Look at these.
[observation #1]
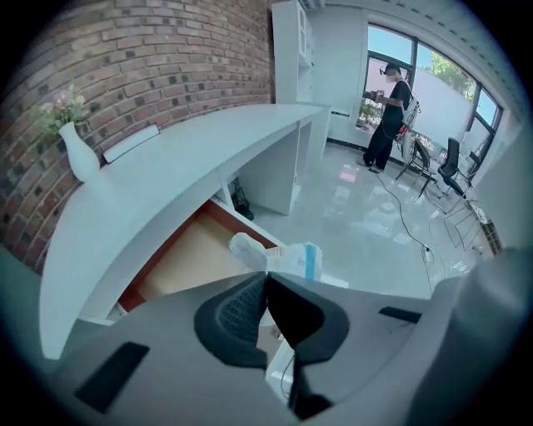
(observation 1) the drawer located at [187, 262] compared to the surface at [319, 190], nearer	drawer located at [187, 262]
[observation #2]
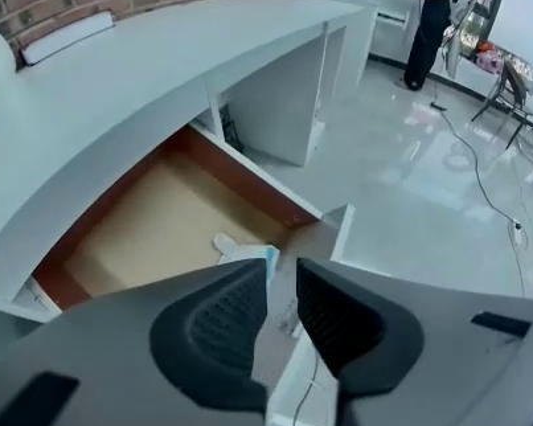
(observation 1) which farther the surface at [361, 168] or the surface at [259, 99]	surface at [361, 168]
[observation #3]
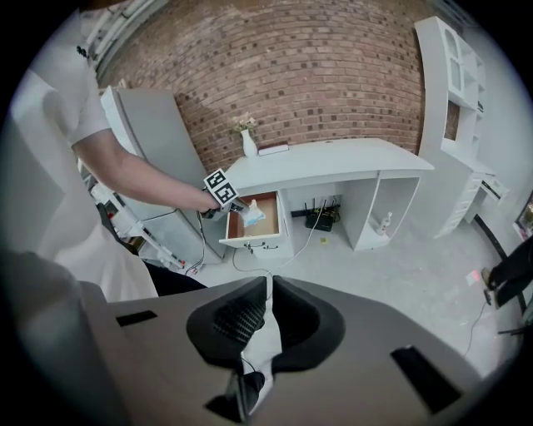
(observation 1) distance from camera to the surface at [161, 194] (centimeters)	11
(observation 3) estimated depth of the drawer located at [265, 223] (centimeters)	77
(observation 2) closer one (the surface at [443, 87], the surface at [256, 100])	surface at [256, 100]
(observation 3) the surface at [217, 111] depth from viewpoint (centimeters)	87
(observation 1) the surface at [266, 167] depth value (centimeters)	86
